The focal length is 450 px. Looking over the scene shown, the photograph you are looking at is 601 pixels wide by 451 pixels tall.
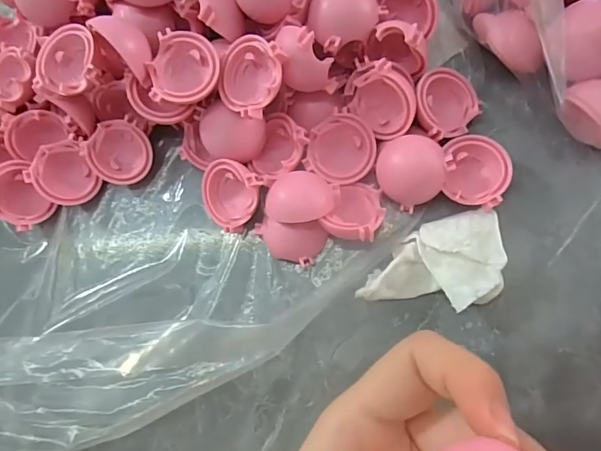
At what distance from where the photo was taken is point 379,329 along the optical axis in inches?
7.63

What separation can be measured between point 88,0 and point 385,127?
144 mm

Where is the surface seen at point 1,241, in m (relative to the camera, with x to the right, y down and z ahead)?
(-0.144, 0.008, 0.217)

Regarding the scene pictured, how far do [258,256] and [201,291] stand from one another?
0.031 metres

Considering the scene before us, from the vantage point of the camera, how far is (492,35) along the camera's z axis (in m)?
0.189

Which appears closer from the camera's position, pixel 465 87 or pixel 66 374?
pixel 66 374

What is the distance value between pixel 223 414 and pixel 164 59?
0.153m

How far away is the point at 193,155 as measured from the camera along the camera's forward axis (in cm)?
20.6

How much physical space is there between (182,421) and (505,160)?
176mm

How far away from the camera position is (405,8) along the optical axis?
19.8 cm

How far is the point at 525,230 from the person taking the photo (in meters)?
0.194

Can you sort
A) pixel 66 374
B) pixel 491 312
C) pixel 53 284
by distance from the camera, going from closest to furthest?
pixel 66 374 → pixel 491 312 → pixel 53 284

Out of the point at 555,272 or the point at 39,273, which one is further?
the point at 39,273

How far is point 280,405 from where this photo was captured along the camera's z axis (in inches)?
7.60

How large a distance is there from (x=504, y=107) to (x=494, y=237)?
6.3 centimetres

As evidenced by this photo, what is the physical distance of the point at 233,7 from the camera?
0.614ft

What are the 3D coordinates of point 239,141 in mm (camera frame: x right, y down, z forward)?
(-26, -36, 194)

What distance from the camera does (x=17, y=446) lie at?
0.189 meters

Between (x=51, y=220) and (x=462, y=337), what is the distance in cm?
19.7

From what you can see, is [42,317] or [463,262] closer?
[463,262]

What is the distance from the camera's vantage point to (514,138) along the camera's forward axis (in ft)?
0.656

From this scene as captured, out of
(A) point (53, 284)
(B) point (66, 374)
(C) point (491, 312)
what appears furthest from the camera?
(A) point (53, 284)

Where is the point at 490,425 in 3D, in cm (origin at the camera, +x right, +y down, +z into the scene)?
(4.6, 4.9, 11.0)
